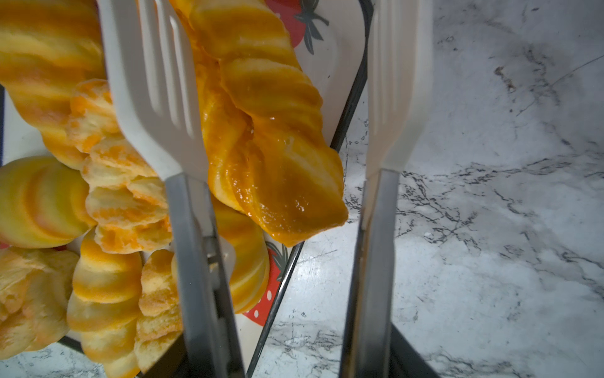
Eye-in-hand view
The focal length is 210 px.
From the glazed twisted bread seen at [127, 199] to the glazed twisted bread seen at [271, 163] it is 104 mm.
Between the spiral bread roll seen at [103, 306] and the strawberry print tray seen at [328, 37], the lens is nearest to the strawberry print tray.
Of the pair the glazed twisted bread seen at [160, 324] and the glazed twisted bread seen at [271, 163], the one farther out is the glazed twisted bread seen at [160, 324].
